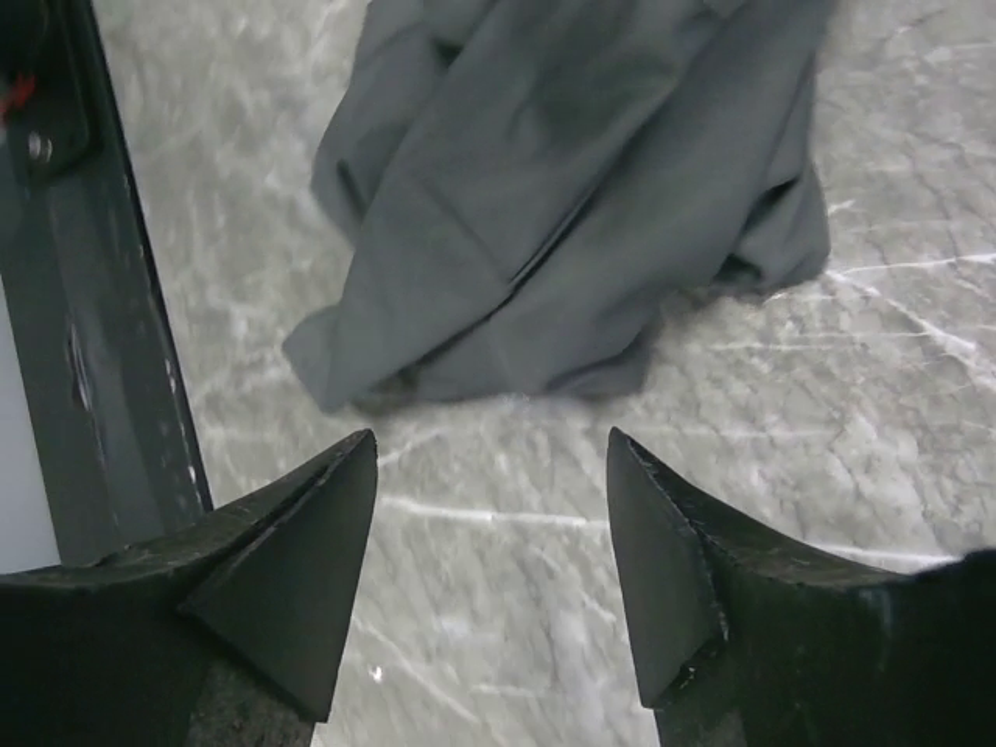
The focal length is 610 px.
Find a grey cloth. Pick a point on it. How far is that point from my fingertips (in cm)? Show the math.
Where the fingertips would meet: pixel (488, 446), depth ≈ 14.9 cm
Grey cloth: pixel (537, 167), depth ≈ 20.5 cm
Ahead = object depth - fingertip depth = 20.5 - 14.9 = 5.6 cm
Right of the fingertips ≈ 1.5 cm
Down from the fingertips ≈ -8.7 cm
Distance = sqrt(ahead^2 + right^2 + down^2) = sqrt(5.6^2 + 1.5^2 + (-8.7)^2) = 10.5 cm
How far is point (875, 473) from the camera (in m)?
0.221
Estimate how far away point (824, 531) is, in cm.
22.6
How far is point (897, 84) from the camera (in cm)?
22.5
